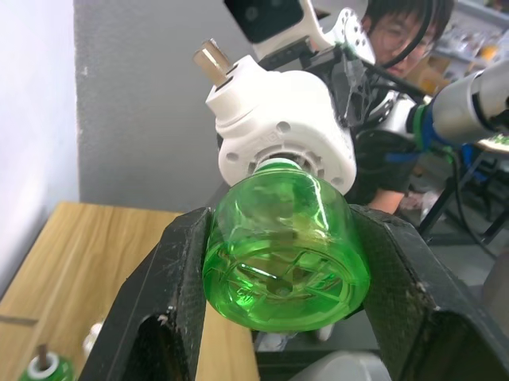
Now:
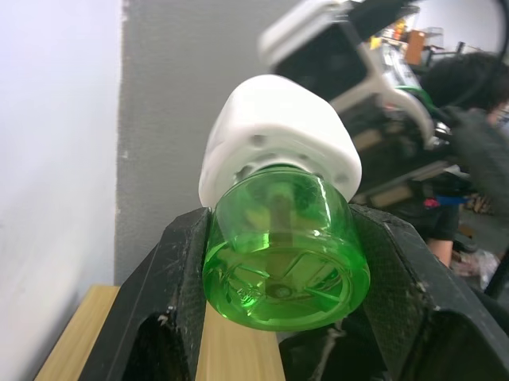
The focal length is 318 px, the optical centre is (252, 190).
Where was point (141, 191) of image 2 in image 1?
[104, 112]
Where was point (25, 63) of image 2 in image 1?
out of view
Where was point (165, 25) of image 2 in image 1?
out of view
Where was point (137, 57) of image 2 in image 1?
out of view
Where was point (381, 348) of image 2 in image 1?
on the gripper
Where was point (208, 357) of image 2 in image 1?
hidden
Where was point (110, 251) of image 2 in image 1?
[74, 171]
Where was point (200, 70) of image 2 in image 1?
out of view
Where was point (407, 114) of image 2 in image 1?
moved
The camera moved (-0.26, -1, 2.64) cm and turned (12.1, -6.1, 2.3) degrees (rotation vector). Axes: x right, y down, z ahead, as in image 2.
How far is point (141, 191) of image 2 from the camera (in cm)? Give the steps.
Same point in image 1: (104, 112)
Lens distortion: small
Corrected for the turn = (104, 112) rotated by (-12.1, 6.1, -2.3) degrees = (145, 187)
Parallax in x = 145 - 141 = 4 px, too small to triangulate
Depth by eye ≈ 62.2 cm
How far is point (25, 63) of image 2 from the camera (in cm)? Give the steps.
Same point in image 1: out of view, so can't triangulate
Depth by eye ≈ 23.6 cm
